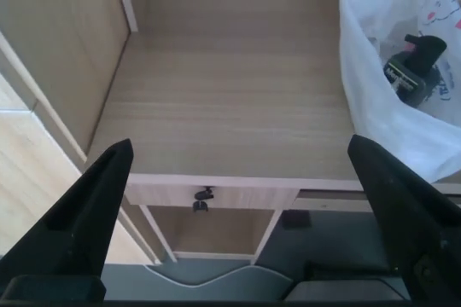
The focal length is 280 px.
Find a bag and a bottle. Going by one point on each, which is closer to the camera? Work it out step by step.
Bag: at (432, 135), depth ~ 28.5 cm
Bottle: at (413, 76), depth ~ 34.0 cm
Comparison: 28.5 < 34.0
Closer to the camera: bag
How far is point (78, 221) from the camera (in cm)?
8.4
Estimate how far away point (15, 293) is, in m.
0.063
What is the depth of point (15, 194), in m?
0.454
